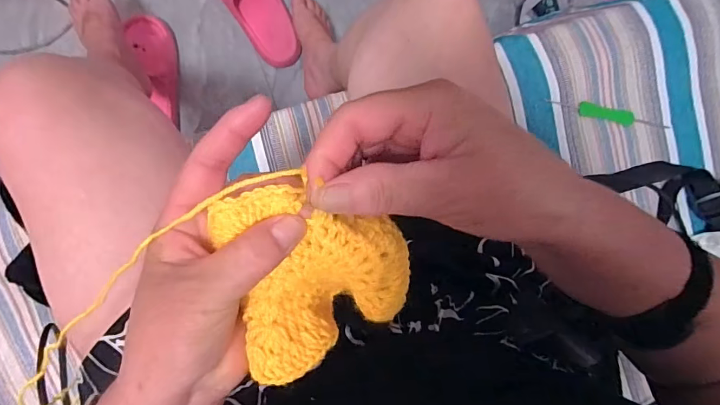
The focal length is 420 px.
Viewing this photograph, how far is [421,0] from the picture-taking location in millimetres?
382

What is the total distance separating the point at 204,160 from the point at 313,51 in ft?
1.933

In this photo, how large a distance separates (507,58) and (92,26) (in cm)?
65.2

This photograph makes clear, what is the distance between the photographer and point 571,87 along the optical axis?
1.515 feet

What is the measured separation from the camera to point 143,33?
822mm

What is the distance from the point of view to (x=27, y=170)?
309 mm

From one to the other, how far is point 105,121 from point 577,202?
342mm

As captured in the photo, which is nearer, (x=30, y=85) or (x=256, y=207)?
(x=256, y=207)

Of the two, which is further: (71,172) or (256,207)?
(71,172)

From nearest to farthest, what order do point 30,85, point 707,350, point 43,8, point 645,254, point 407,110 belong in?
point 407,110 → point 645,254 → point 707,350 → point 30,85 → point 43,8

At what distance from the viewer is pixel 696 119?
48.5 centimetres

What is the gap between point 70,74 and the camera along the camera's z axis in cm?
32.5

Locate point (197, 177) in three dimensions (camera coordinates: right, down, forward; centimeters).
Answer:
(-7.8, -1.2, 20.2)

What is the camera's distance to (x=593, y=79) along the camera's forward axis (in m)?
0.468

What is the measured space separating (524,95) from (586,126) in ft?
0.265

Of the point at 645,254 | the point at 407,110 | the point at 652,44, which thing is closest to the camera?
the point at 407,110

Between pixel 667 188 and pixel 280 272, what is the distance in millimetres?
490

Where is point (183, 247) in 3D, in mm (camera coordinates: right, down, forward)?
(-82, 21, 195)

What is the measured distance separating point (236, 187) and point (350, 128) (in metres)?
0.058

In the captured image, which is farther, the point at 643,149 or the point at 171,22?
the point at 171,22

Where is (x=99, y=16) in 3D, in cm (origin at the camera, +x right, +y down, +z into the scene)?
(-42.6, -30.5, 68.7)

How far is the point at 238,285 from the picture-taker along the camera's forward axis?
17.4cm

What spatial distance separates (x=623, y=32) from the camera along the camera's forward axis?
46.7 cm
